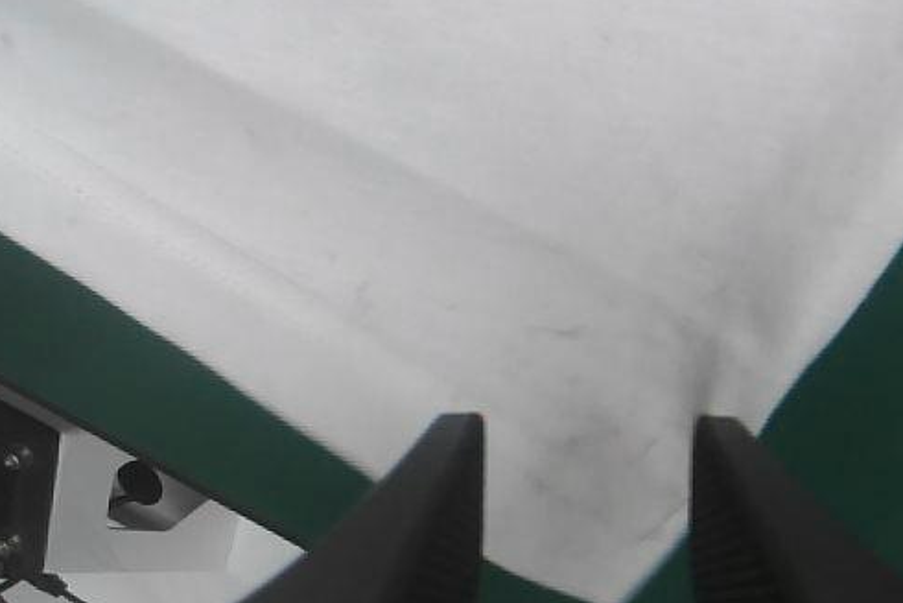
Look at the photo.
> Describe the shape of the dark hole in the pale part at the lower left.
The dark hole looks roughly round.
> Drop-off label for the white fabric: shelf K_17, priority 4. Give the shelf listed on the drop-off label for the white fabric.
The label lists shelf K_17 for the white fabric.
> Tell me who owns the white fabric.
I can't tell who owns the white fabric from the photo.
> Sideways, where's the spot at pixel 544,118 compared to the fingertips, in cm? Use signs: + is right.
-0.7
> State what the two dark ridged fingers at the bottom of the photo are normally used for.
They are normally used for gripping and holding objects.
